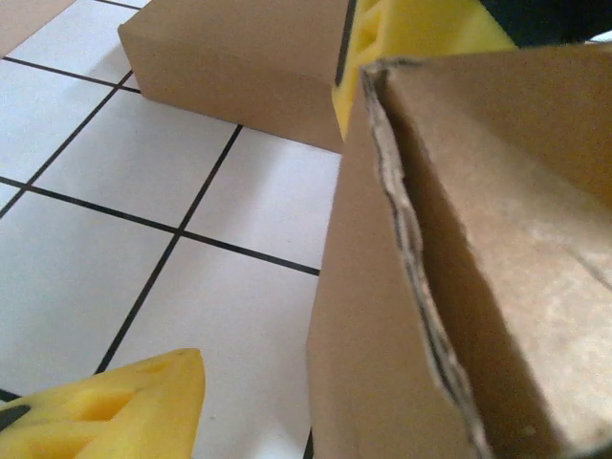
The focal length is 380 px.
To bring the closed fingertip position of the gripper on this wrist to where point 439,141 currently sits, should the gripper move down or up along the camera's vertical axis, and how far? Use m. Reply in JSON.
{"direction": "up", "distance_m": 0.046}

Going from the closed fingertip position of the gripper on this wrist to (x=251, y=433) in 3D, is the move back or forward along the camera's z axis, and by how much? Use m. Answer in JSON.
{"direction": "forward", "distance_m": 0.066}

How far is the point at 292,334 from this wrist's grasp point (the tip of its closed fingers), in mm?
91

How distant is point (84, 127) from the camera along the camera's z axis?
251mm

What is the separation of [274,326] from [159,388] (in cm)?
11.6

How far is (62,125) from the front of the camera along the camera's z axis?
0.251m

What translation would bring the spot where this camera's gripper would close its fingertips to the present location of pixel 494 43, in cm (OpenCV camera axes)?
(4.7, -8.2, 0.2)

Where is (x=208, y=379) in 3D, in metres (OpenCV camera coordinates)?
(-0.043, 0.067, 0.171)

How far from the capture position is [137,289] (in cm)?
19.2

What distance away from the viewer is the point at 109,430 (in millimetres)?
58

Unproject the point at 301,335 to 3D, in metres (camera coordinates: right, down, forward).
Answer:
(-0.001, 0.050, 0.183)

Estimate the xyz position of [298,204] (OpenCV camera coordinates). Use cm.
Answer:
(-0.3, -1.6, 22.6)

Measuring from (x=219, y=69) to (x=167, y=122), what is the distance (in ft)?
0.186

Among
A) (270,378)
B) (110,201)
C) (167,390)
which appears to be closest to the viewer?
(167,390)

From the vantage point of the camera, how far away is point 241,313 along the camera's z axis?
7.41 inches

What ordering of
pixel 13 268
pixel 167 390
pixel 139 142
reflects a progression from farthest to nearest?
pixel 139 142 → pixel 13 268 → pixel 167 390

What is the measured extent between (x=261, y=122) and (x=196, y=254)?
0.101m

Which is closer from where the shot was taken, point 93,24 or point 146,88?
point 146,88

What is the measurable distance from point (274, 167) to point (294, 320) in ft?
0.331

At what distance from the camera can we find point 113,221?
8.39 inches

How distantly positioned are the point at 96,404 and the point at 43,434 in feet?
0.044

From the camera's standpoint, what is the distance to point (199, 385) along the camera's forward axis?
92 millimetres

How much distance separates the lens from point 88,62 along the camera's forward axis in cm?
28.8

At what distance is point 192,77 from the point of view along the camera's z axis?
0.240m

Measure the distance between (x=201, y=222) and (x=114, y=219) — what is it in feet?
0.162

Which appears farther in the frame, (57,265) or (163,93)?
(163,93)
